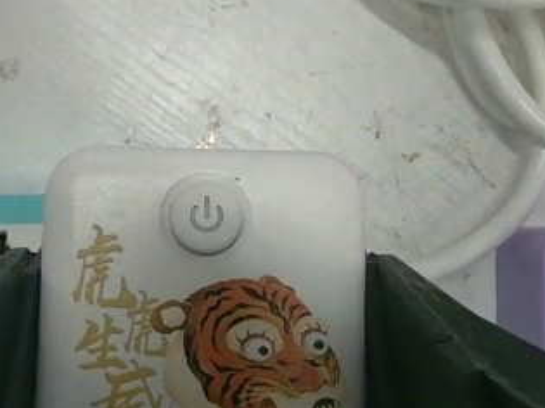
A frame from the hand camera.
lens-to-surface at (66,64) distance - 8 inches
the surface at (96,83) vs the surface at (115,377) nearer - the surface at (115,377)
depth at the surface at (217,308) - 5 inches
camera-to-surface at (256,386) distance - 5 inches
